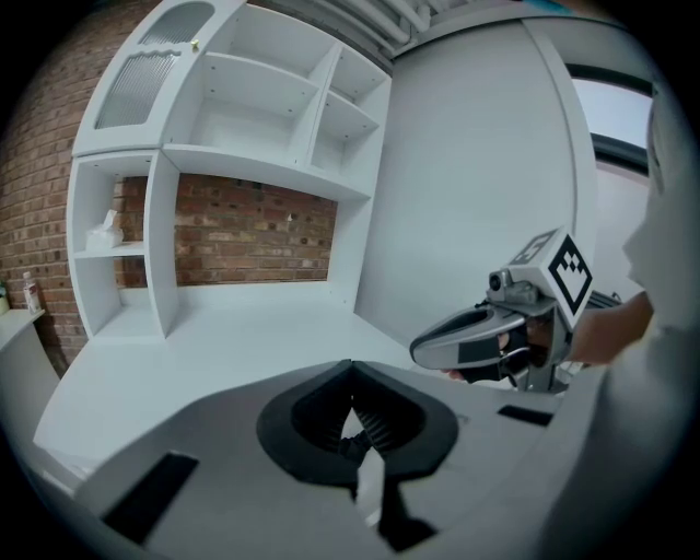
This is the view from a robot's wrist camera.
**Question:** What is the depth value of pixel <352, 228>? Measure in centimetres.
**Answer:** 72.4 centimetres

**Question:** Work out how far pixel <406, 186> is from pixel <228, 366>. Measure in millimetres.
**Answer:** 1137 millimetres

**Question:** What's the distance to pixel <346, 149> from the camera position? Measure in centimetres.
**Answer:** 71.7 centimetres

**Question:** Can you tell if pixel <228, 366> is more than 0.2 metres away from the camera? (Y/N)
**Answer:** Y

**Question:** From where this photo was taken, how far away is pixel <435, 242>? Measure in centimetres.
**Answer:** 77.1 centimetres

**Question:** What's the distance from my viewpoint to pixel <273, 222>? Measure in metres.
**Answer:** 0.724 metres

